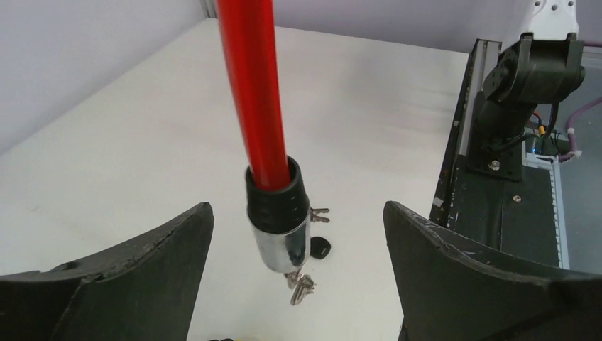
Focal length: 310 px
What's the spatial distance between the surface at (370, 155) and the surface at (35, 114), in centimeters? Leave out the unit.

62.4

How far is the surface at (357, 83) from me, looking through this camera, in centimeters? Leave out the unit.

60.0

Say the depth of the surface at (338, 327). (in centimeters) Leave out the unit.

31.2

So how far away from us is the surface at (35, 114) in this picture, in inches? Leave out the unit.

22.4

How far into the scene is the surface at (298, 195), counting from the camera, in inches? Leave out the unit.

4.5

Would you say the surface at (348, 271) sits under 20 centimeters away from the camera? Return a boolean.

false

